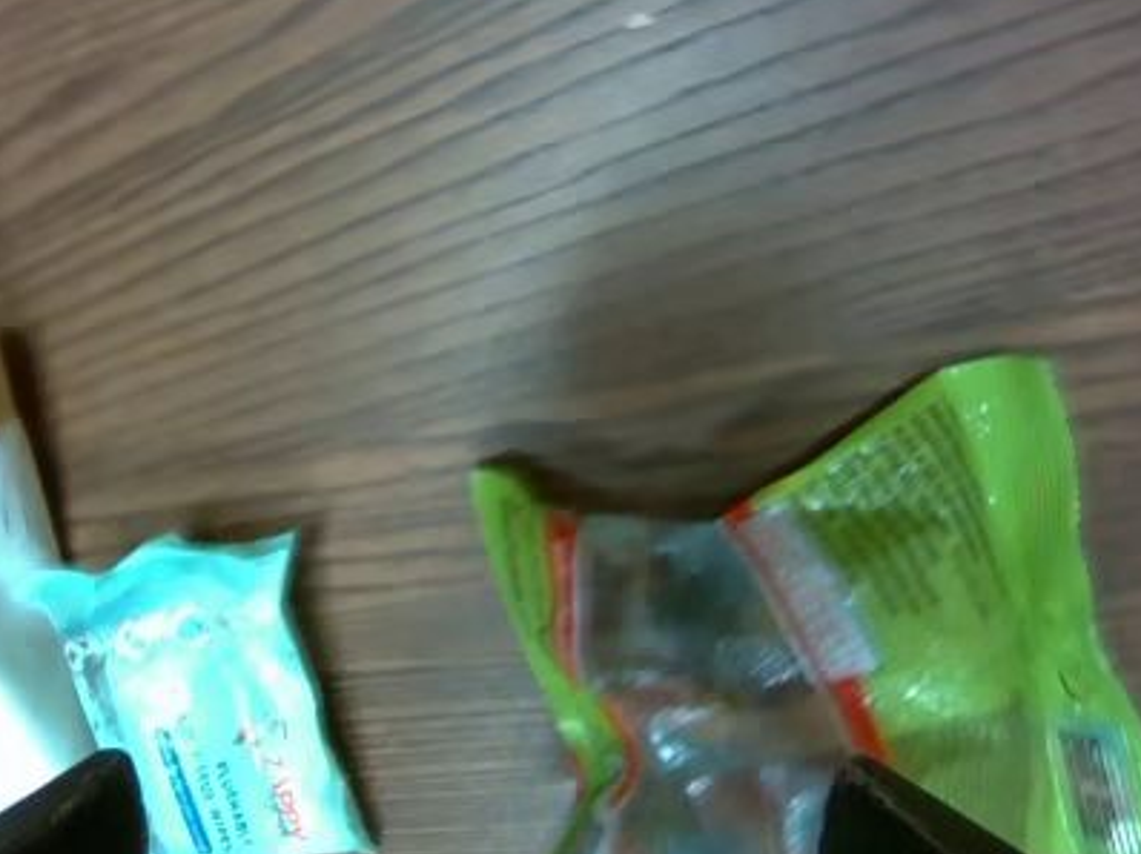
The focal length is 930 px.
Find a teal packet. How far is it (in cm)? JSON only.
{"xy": [176, 629], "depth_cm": 26.1}
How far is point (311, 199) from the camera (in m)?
0.26
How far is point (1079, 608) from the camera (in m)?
0.24
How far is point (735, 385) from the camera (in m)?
0.25
